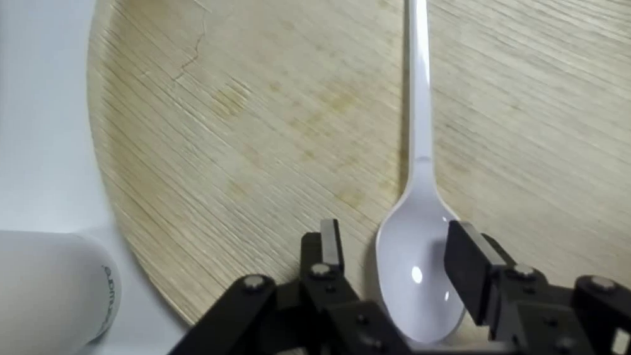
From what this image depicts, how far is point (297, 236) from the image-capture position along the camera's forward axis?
0.650ft

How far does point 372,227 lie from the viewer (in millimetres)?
194

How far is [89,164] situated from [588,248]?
0.730 feet

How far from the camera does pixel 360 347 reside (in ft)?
0.295

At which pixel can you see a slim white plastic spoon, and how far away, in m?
(422, 170), 0.189 m

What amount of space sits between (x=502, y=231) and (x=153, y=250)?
146 millimetres

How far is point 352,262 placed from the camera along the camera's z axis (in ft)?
0.638

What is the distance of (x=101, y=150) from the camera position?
0.187m

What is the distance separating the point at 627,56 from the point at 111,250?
0.234 m

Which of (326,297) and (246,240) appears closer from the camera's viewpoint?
(326,297)

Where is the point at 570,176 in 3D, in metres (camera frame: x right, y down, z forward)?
(0.101, 0.000, 0.183)

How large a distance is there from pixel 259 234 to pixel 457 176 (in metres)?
0.087

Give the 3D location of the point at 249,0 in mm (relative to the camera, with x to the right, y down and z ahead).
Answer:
(-28, -75, 201)

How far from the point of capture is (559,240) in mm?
183

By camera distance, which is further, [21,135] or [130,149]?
[21,135]

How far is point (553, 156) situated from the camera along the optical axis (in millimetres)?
184

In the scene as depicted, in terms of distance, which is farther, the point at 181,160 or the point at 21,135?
the point at 21,135

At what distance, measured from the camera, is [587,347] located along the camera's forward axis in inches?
3.65

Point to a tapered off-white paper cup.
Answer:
(32, 284)
